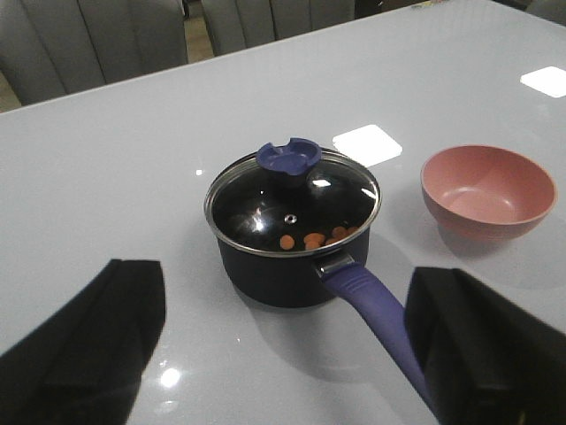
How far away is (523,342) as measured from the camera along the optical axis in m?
0.075

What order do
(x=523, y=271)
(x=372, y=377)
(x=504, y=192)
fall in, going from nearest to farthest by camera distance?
(x=372, y=377) < (x=523, y=271) < (x=504, y=192)

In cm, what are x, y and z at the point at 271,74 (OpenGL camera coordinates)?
(-2.3, 22.5, -82.7)

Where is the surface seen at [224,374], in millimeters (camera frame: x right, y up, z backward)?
(-53, -162, -388)

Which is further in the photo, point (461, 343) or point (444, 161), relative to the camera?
point (444, 161)

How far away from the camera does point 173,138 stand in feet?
2.253

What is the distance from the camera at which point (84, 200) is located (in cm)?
58.6

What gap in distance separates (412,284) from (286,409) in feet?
0.988

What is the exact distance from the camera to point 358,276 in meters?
0.345

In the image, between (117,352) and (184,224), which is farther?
(184,224)

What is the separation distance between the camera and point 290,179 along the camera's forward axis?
385mm

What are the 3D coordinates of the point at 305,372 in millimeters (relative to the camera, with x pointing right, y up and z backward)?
(19, -158, -384)

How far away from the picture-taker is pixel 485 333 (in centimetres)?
8.3

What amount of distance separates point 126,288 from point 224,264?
0.367 metres

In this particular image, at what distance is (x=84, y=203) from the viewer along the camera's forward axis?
58.1 cm

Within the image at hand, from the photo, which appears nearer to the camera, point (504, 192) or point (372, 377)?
point (372, 377)

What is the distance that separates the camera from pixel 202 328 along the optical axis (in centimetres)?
42.5

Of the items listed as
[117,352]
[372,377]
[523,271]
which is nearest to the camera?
[117,352]

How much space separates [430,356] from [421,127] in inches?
23.87

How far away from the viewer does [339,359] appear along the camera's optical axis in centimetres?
39.1

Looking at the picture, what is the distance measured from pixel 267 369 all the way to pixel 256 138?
372mm

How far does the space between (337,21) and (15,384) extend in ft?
4.583

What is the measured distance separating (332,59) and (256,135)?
28.8cm
